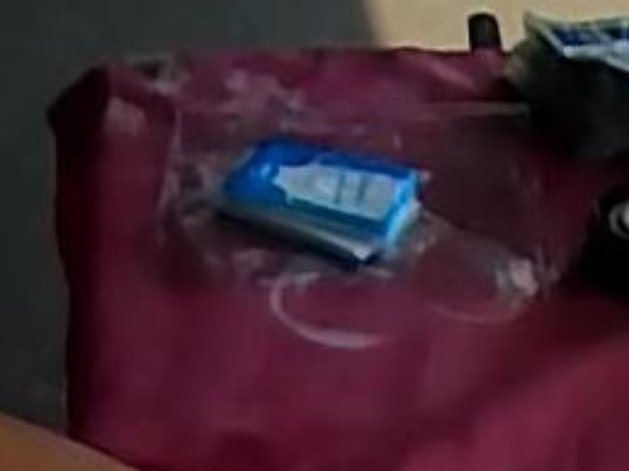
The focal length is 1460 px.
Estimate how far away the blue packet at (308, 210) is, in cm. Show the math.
Endpoints: (226, 176), (413, 223)
Real size ≈ 10.1 cm
Size in pixels = √((413 − 226)² + (223 − 176)²) = 193 px
Depth = focal length × real size / size in pixels = 1460 × 10.1 / 193 = 76.4 cm
